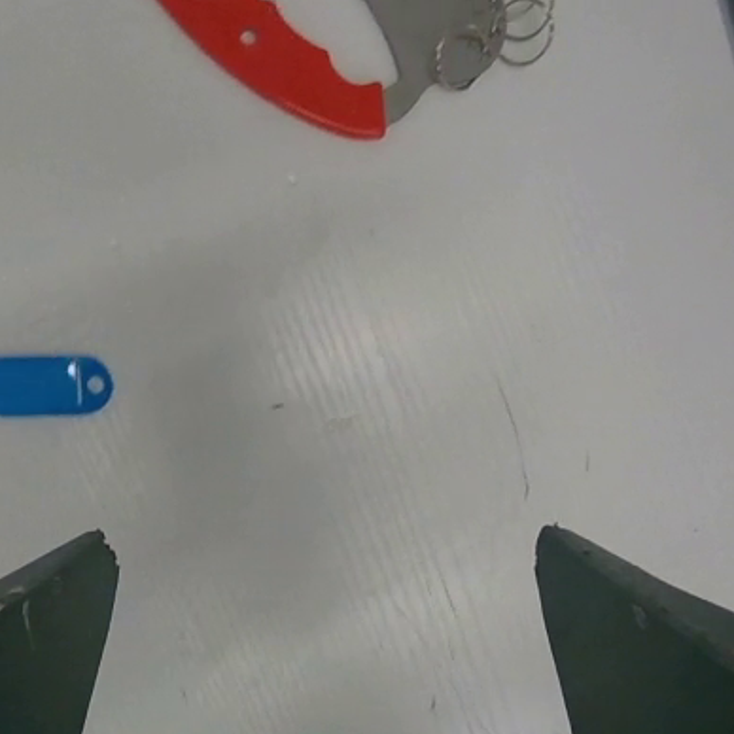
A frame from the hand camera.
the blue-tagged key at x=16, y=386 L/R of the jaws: left
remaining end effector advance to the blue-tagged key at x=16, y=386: 10.8 cm
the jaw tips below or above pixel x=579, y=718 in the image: above
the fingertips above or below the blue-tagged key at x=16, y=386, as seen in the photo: below
